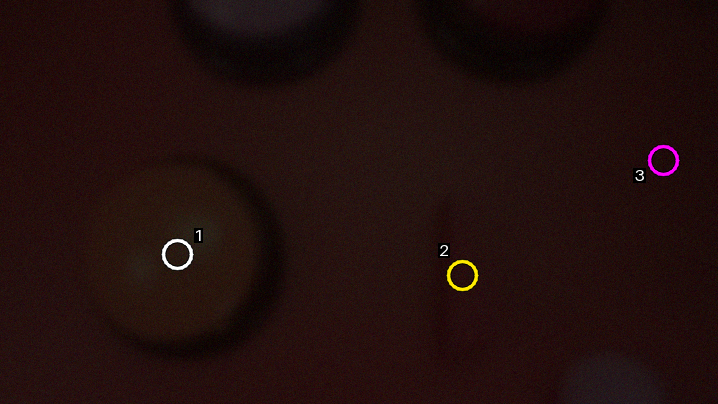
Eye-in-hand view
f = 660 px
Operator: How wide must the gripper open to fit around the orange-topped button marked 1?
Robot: 7.9 cm
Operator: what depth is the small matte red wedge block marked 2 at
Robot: 27.8 cm
